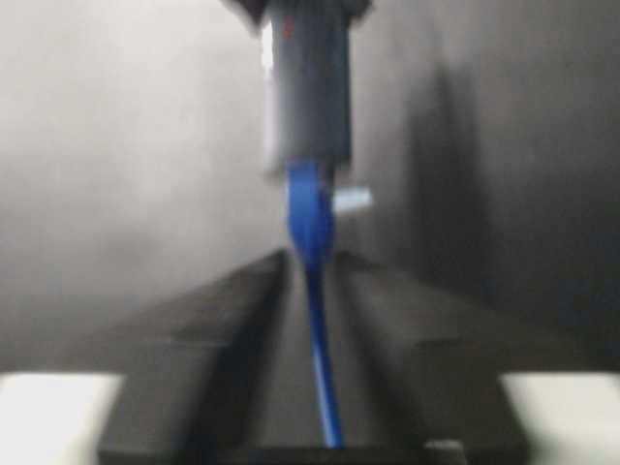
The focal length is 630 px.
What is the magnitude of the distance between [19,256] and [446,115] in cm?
18.0

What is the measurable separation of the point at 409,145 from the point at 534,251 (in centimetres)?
6.1

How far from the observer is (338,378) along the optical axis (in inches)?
8.61

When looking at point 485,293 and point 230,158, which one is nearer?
point 485,293

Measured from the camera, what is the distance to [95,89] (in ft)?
0.91

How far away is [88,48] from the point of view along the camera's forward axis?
0.28 m

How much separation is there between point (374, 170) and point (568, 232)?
73 millimetres

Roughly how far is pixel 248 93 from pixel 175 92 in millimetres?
32

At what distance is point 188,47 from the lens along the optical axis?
27.4 centimetres

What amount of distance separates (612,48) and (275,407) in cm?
18.3

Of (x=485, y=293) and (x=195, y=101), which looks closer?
(x=485, y=293)

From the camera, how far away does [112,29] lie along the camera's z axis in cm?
28.5

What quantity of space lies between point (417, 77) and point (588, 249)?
92mm

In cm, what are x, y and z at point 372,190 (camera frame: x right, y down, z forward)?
(2.5, -1.9, 23.9)

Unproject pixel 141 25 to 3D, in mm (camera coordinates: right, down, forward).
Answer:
(-74, -97, 283)

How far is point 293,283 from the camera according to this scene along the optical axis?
23.3cm

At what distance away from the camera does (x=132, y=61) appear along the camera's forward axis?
0.911ft

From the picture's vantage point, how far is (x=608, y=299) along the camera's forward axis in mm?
211

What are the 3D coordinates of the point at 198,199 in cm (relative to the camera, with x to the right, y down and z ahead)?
(-4.3, -1.7, 25.1)

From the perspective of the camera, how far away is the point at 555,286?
8.48 inches
